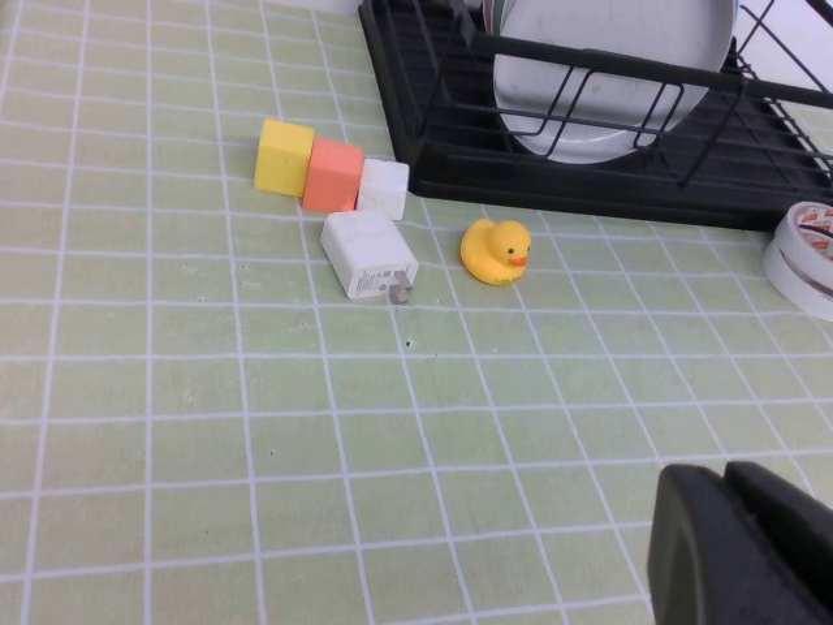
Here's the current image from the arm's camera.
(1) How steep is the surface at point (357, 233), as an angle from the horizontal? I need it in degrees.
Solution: Roughly 3 deg
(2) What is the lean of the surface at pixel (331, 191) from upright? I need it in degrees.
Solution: Roughly 4 deg
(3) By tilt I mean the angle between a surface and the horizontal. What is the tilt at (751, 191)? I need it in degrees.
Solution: Roughly 0 deg
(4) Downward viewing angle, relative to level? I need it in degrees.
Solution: Roughly 44 deg
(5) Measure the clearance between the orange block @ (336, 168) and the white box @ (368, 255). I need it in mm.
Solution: Roughly 28 mm
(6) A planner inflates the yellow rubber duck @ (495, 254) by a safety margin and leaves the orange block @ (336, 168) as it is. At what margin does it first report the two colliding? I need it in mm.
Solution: Roughly 77 mm
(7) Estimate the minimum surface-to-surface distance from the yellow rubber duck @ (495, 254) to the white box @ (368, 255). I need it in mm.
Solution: Roughly 49 mm
